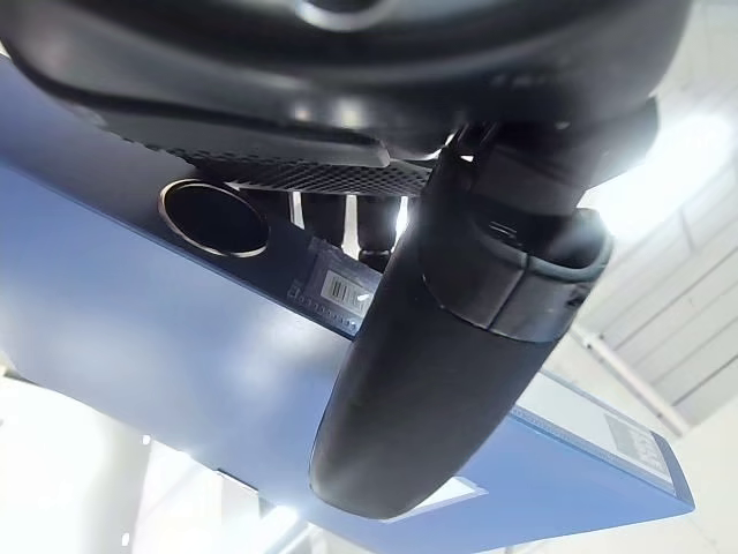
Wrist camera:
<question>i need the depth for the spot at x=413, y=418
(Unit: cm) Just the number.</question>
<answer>6.5</answer>
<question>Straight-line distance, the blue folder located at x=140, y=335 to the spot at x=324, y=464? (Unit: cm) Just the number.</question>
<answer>8.5</answer>
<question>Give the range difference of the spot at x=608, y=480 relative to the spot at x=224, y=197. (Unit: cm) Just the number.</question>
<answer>3.2</answer>
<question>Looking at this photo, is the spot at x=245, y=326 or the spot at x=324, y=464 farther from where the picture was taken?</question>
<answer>spot at x=245, y=326</answer>
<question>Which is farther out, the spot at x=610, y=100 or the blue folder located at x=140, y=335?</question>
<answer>blue folder located at x=140, y=335</answer>
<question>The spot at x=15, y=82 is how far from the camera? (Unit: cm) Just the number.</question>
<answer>8.5</answer>
